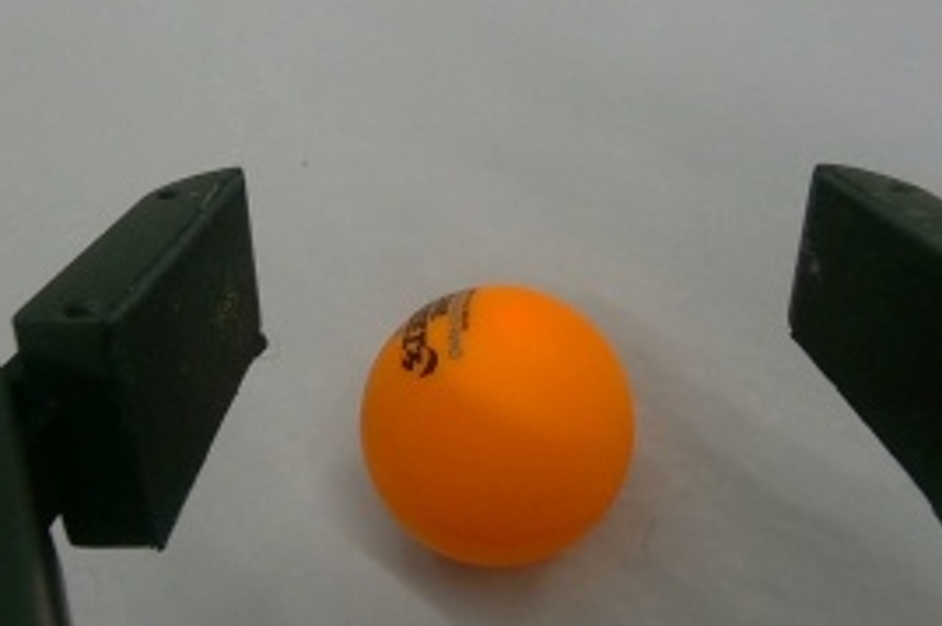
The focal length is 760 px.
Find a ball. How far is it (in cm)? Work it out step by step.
Pixel: (495, 410)
Edge pixels: (497, 288), (497, 564)
Span in the image = 564 - 288 = 276 px
Actual span ~ 3.9 cm
Depth = focal length * actual span / span in the image = 760 * 3.9 / 276 = 10.7 cm
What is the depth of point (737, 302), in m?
0.143
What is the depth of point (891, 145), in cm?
15.9
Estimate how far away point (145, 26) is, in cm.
20.0
